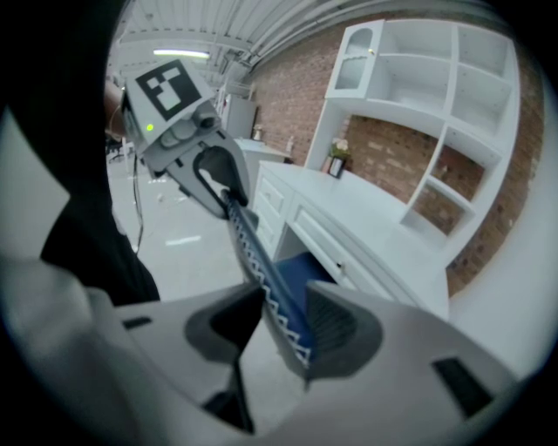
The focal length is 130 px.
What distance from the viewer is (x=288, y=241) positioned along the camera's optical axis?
2.290ft

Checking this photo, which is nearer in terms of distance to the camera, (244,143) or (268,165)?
(268,165)

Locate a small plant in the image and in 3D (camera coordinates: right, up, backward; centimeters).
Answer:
(336, 152), at (41.1, 50.6, -89.7)

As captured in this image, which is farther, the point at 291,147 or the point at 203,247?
the point at 291,147

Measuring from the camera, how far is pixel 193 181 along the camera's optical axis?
0.130m

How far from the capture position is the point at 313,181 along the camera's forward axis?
0.666 m

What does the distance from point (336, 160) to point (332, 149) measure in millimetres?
96

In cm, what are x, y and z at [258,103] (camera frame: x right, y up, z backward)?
(-49.3, 237.8, -213.7)

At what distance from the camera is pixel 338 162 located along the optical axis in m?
0.905

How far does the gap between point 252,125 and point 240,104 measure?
19.11 inches

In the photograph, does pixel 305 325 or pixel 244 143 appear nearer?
pixel 305 325

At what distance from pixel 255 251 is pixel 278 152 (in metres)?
1.622

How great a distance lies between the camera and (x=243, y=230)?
138 millimetres

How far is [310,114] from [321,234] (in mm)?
1416

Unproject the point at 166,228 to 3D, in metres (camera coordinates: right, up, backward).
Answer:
(-1.141, -0.098, -1.027)

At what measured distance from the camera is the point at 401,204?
60.3 cm

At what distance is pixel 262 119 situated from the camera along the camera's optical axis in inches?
80.80

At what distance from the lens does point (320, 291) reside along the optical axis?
3.30 inches
